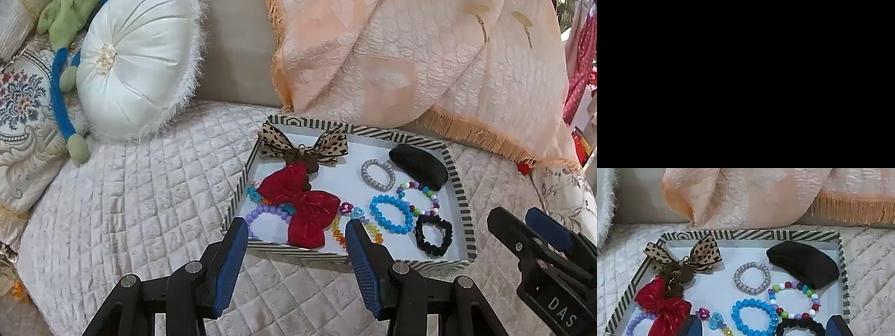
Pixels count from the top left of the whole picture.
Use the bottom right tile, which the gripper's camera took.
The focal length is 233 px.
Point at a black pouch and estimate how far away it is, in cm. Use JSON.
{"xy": [804, 264], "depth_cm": 32.4}
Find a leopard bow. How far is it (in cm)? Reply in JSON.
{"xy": [706, 251], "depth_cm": 37.7}
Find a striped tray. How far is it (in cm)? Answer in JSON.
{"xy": [842, 282], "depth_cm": 30.3}
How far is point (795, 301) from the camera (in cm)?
31.5
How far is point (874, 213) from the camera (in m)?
0.368
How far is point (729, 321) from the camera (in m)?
0.309
